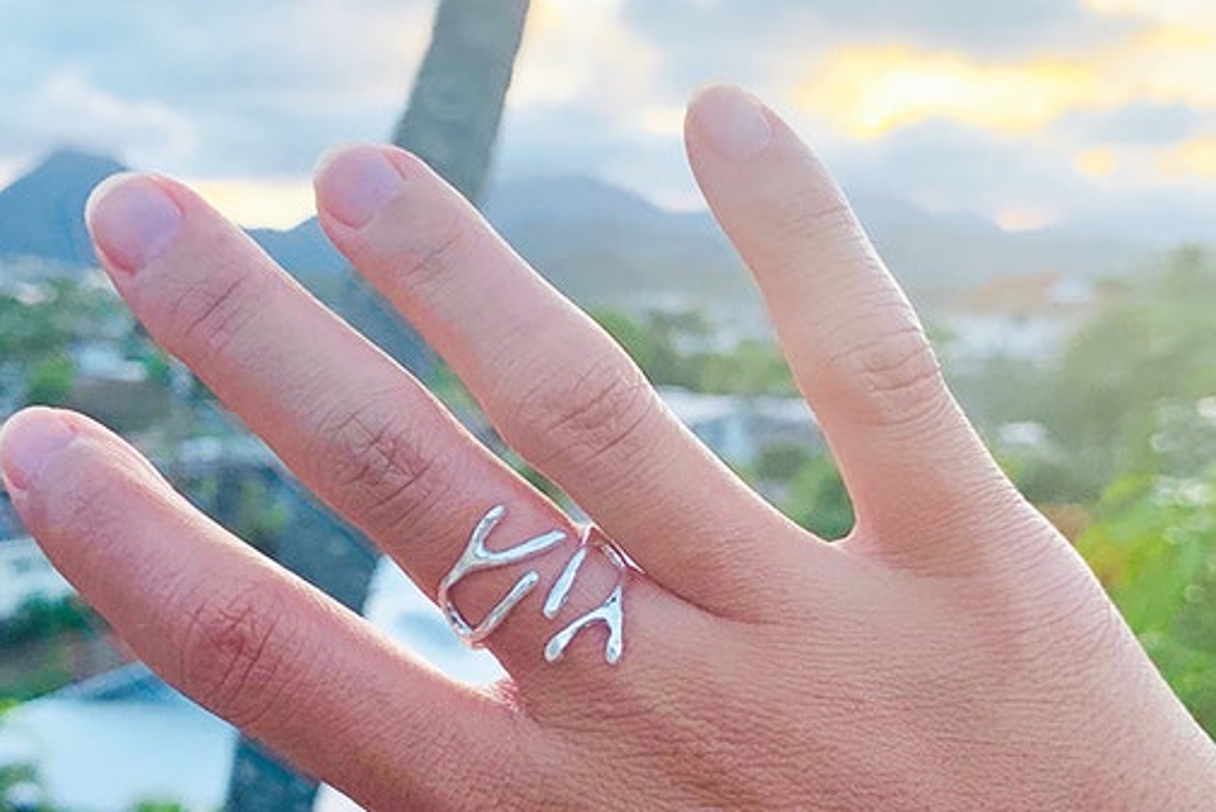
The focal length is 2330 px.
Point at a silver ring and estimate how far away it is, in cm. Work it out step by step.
Pixel: (533, 579)
Endpoints: (449, 572), (624, 601)
Size in the image = sqrt((624 - 449)^2 + (601 - 572)^2) = 177 px
Actual size: about 2.1 cm
Depth = focal length * actual size / size in the image = 2330 * 2.1 / 177 = 27.6 cm
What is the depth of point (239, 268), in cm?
27.5
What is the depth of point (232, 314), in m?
0.28
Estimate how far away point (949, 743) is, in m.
0.28
